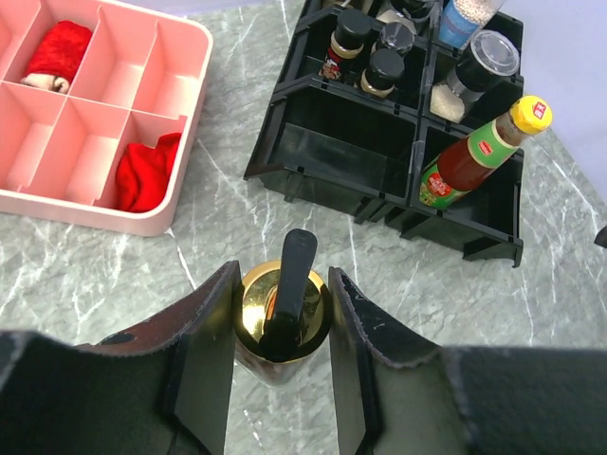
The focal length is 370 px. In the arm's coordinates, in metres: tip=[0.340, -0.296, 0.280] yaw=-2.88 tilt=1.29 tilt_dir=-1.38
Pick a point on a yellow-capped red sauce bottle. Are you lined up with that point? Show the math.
Yellow-capped red sauce bottle: pixel (474, 156)
Spot straight below the gripper: (287, 273)
Error right in the image ≈ 0.203 m
Error up in the image ≈ 0.164 m
Image right, in the arm's axes = (cos(yaw), sin(yaw)) = (cos(-2.88), sin(-2.88)) = (-0.966, -0.259)
Image up, in the arm's axes = (-sin(yaw), cos(yaw)) = (0.259, -0.966)
Move = error right × image right + error up × image up = 0.203 × (-0.966, -0.259) + 0.164 × (0.259, -0.966) = (-0.154, -0.211) m
New position = tip + move = (0.340, -0.296) + (-0.154, -0.211) = (0.186, -0.507) m
Distance to move = √((-0.154)² + (-0.211)²) = 0.261 m
Lined up (within 0.02 m)? 0.261 ≥ 0.02, so no
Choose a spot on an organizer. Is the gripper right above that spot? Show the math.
Organizer: pixel (322, 152)
Spot straight below the gripper: (287, 273)
Error right in the image ≈ 0.091 m
Error up in the image ≈ 0.239 m
Image right, in the arm's axes = (cos(yaw), sin(yaw)) = (cos(-2.88), sin(-2.88)) = (-0.966, -0.259)
Image up, in the arm's axes = (-sin(yaw), cos(yaw)) = (0.259, -0.966)
Move = error right × image right + error up × image up = 0.091 × (-0.966, -0.259) + 0.239 × (0.259, -0.966) = (-0.026, -0.254) m
New position = tip + move = (0.340, -0.296) + (-0.026, -0.254) = (0.314, -0.550) m
Distance to move = √((-0.026)² + (-0.254)²) = 0.255 m
Lined up (within 0.02 m)? 0.255 ≥ 0.02, so no
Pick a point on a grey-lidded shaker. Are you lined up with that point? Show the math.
Grey-lidded shaker: pixel (482, 64)
Spot straight below the gripper: (287, 273)
Error right in the image ≈ 0.231 m
Error up in the image ≈ 0.284 m
Image right, in the arm's axes = (cos(yaw), sin(yaw)) = (cos(-2.88), sin(-2.88)) = (-0.966, -0.259)
Image up, in the arm's axes = (-sin(yaw), cos(yaw)) = (0.259, -0.966)
Move = error right × image right + error up × image up = 0.231 × (-0.966, -0.259) + 0.284 × (0.259, -0.966) = (-0.150, -0.334) m
New position = tip + move = (0.340, -0.296) + (-0.150, -0.334) = (0.190, -0.630) m
Distance to move = √((-0.150)² + (-0.334)²) = 0.366 m
Lined up (within 0.02 m)? 0.366 ≥ 0.02, so no
